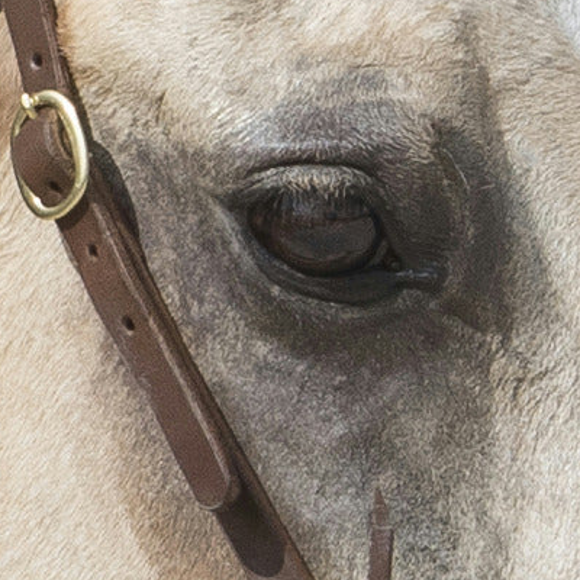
[request] At what distance from the camera does the brown leather strap near x=229, y=460 appear?
[reply] 76.2 cm
[request] What gripper opening do I need for the brass buckle?
[reply] 2.2 cm
[request] Tell me the distance between the camera and the brass buckle.
[reply] 77.2 cm
[request] What would a ruler say the brass buckle is, lengthwise?
[reply] 3.7 cm
